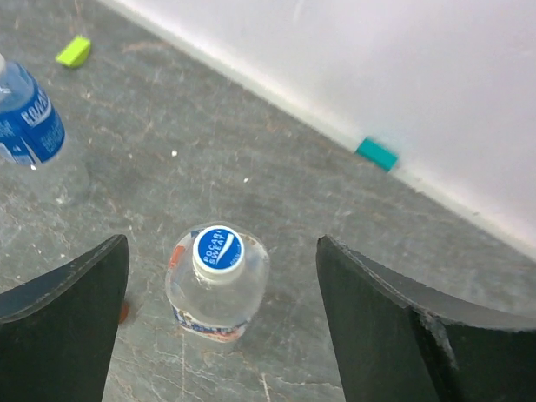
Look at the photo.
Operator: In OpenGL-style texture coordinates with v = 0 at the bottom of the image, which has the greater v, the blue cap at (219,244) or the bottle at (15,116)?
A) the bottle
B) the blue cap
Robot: A
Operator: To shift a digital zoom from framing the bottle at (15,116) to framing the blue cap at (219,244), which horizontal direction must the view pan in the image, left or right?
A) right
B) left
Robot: A
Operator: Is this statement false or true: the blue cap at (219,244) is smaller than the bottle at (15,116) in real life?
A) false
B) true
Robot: B
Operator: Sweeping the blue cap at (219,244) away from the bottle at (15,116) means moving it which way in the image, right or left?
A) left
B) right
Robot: B
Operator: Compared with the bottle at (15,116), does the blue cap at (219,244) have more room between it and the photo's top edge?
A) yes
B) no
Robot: A
